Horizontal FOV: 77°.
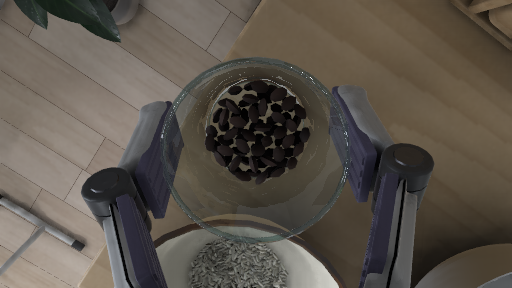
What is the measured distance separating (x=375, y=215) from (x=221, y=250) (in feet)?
0.69

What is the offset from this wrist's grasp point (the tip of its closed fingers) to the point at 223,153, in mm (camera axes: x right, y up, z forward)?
(-16, -11, 30)

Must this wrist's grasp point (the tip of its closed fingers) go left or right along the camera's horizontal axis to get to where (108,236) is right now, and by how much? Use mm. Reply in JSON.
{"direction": "left", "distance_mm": 42}

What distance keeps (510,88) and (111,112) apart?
1119 millimetres

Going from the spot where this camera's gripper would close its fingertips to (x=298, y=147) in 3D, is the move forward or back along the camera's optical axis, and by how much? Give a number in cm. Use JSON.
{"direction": "forward", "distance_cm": 3.1}

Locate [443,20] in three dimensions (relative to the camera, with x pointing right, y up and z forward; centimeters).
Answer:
(14.5, 9.6, 25.0)

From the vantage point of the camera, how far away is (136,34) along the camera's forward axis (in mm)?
1068

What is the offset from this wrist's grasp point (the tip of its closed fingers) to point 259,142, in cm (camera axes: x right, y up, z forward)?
(0.2, -0.5, 3.3)

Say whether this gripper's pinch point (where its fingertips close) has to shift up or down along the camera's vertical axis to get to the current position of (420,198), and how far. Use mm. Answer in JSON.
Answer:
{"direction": "down", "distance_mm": 23}

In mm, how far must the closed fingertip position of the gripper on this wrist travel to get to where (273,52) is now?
138

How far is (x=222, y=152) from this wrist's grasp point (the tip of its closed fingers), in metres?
0.04

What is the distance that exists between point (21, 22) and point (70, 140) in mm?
414

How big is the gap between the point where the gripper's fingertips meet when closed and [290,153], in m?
0.04

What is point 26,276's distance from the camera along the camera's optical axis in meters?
1.26

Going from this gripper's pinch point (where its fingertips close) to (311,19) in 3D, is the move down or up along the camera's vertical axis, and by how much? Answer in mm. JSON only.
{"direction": "up", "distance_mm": 91}

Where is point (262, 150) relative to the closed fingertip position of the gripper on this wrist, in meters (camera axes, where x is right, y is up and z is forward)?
(0.004, -0.009, 0.029)

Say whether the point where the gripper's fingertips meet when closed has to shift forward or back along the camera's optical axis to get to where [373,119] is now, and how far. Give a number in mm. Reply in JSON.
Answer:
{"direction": "back", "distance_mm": 21}

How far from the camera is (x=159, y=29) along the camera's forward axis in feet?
3.49

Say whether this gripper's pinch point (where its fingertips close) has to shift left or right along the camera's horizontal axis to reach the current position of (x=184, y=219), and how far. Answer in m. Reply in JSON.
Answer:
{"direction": "left", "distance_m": 0.063}

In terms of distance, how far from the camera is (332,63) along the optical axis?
25.8cm
